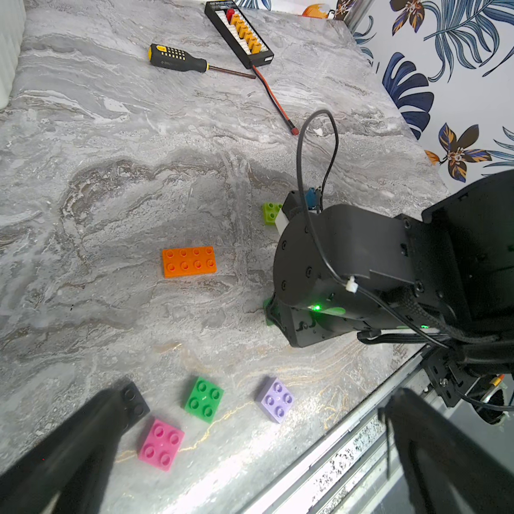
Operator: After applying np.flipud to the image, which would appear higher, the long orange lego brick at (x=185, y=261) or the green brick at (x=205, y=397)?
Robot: the green brick
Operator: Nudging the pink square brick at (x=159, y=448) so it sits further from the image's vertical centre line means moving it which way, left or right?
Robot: left
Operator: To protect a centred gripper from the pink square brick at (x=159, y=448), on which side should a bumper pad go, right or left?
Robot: left
